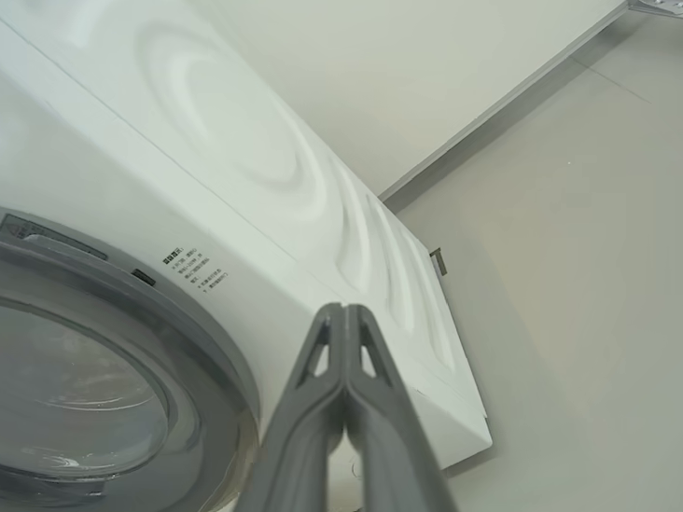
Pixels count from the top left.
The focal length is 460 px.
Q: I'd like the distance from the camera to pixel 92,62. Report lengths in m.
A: I'd estimate 0.346 m.
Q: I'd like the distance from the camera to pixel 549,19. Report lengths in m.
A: I'd estimate 0.847 m.
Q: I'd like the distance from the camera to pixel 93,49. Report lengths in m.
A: I'd estimate 0.357 m.
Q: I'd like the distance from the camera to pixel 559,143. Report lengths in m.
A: I'd estimate 0.849 m.
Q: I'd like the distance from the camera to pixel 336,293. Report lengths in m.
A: I'd estimate 0.450 m.
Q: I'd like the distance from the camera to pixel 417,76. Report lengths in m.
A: I'd estimate 0.873 m.
